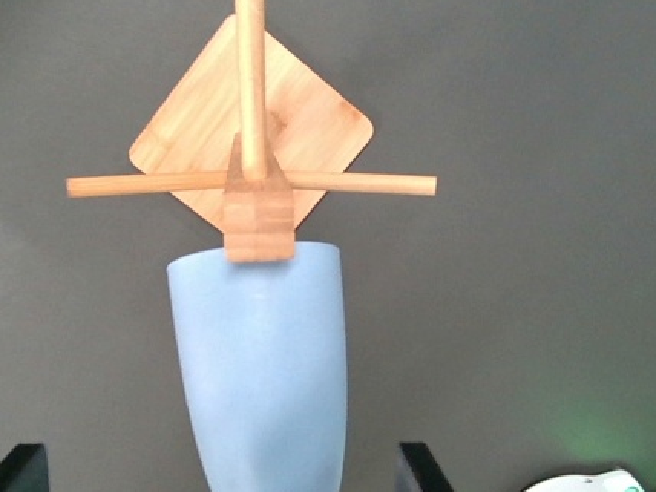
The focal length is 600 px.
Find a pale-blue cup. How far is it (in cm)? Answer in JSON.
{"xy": [256, 325], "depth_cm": 22.7}
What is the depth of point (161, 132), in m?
0.52
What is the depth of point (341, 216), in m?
0.56
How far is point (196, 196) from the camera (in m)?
0.54
